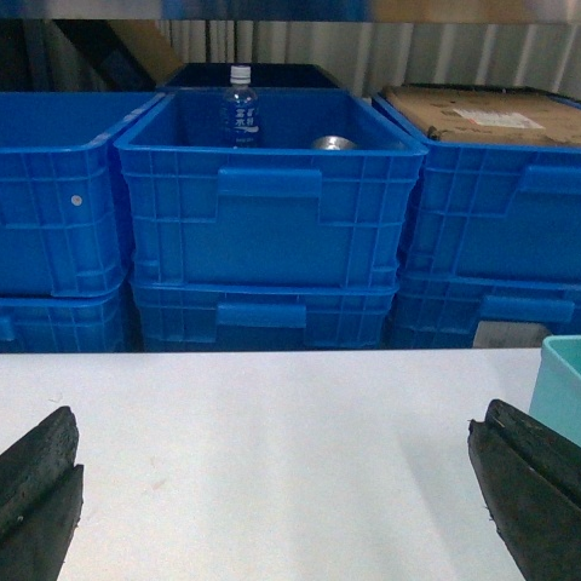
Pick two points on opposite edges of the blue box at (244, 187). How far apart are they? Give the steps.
True span ≈ 28.9 cm
Edge pixels: (129, 185), (410, 190)
Span in pixels = √((410 - 129)² + (190 - 185)²) = 281 px
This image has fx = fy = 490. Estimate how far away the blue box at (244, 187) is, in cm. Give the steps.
Depth = focal length · true span / span in pixels = 490 · 28.9 / 281 = 50.4 cm
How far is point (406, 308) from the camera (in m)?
0.619
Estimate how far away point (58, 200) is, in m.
0.472
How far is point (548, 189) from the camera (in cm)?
51.5
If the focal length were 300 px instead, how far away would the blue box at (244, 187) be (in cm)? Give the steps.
Depth = focal length · true span / span in pixels = 300 · 28.9 / 281 = 30.9 cm
